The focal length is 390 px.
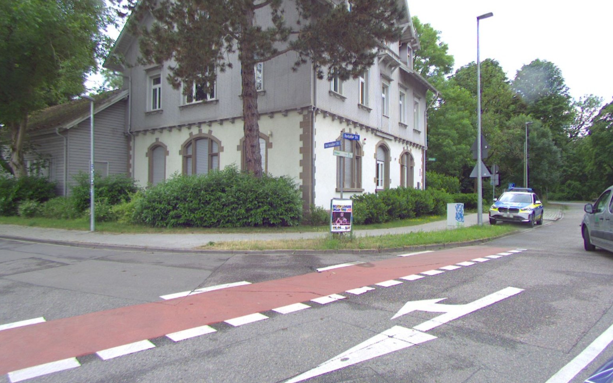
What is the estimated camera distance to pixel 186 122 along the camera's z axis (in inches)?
786

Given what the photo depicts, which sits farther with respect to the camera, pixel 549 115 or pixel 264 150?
pixel 549 115

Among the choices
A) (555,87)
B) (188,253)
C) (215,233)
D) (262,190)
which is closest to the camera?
(188,253)

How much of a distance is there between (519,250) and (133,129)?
20.3 m

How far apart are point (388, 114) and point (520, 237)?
11.5 metres

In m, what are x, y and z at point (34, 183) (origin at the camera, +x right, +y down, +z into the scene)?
(-13.88, -0.38, 19.19)

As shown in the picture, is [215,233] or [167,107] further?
[167,107]

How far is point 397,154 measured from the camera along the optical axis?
82.3ft

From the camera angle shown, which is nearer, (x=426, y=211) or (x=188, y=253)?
(x=188, y=253)

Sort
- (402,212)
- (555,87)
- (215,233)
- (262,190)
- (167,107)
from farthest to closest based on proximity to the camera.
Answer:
(555,87)
(167,107)
(402,212)
(262,190)
(215,233)

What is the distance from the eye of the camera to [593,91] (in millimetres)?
64103

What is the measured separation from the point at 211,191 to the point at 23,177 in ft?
39.6

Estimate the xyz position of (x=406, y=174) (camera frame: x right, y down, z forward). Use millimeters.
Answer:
(6809, -1165, 27393)

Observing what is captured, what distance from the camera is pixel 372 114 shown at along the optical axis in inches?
841

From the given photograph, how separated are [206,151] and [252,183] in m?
7.10

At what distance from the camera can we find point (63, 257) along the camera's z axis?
8916 mm

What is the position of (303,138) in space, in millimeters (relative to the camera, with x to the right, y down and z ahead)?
(-132, -2124, 16440)

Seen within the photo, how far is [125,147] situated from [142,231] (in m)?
12.4

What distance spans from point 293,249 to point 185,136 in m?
12.8

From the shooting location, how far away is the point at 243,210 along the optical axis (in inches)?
525

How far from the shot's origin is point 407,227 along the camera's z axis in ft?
52.0

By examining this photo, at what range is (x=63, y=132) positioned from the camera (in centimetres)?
2050

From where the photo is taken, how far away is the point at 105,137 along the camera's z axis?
72.7 ft
